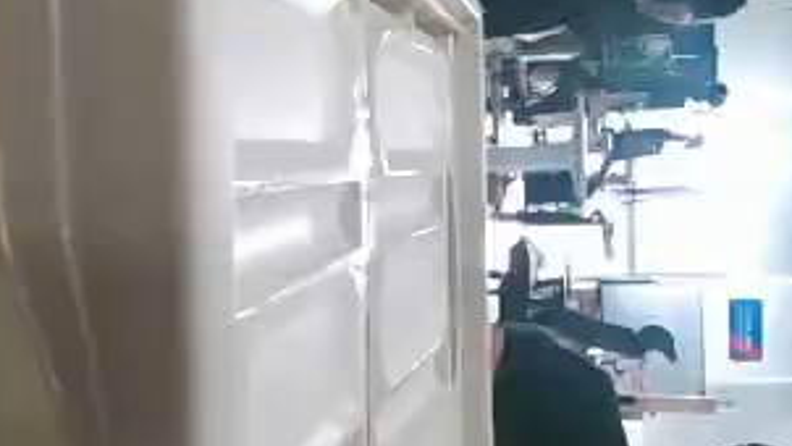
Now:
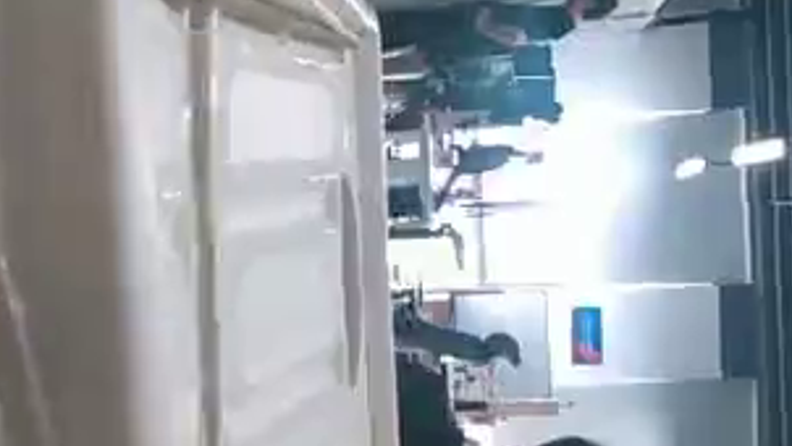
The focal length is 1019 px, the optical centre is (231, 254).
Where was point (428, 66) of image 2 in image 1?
[581, 47]
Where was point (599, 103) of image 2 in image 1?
[768, 84]
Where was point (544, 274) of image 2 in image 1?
[701, 264]
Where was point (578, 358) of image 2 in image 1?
[735, 353]
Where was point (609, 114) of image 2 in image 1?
[779, 95]
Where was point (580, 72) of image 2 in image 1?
[748, 51]
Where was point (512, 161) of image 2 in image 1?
[669, 145]
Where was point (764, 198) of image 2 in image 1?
out of view
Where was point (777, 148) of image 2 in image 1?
out of view
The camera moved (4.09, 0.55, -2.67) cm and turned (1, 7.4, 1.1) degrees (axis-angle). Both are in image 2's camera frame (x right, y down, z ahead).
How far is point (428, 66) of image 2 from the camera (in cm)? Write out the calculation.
In image 1: (581, 47)
Lens distortion: small
Without the rotation = (581, 47) rotated by (-1, -7.4, -1.1) degrees = (435, 67)
Parallax in x = 435 - 428 = 7 px, too small to triangulate
Depth ~ 601.7 cm
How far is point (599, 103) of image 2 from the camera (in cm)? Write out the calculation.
In image 1: (768, 84)
Lens distortion: small
Without the rotation = (768, 84) rotated by (-1, -7.4, -1.1) degrees = (606, 103)
Parallax in x = 606 - 599 = 7 px, too small to triangulate
Depth ~ 634.7 cm
